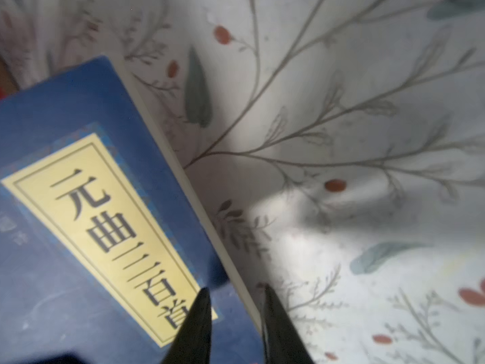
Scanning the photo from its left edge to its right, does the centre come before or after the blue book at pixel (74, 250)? after
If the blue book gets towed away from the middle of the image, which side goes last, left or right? right
